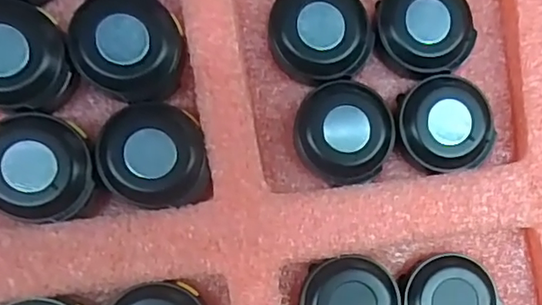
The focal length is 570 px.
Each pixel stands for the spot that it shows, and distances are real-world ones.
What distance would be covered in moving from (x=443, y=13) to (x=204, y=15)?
0.070 m

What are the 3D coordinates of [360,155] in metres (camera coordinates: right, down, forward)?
(0.027, 0.001, 0.168)

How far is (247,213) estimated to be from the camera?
6.52 inches

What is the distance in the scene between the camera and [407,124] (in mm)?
171

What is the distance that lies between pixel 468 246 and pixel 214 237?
7.9 centimetres

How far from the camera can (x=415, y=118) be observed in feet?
0.559

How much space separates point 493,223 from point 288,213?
6.2 centimetres

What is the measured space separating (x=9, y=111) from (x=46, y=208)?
0.028 meters

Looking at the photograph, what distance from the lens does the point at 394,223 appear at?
0.165m

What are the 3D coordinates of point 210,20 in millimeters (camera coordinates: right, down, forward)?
(-15, -36, 172)

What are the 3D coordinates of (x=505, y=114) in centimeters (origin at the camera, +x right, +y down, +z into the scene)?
(7.7, -1.3, 18.0)

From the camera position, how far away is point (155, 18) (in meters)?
0.176

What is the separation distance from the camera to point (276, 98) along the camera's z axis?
0.593 feet

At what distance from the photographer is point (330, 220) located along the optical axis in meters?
0.165

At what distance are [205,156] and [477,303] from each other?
91 mm

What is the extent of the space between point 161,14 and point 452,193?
0.098 m

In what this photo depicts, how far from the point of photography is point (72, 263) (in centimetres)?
16.2

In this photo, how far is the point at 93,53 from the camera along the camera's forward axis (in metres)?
0.172
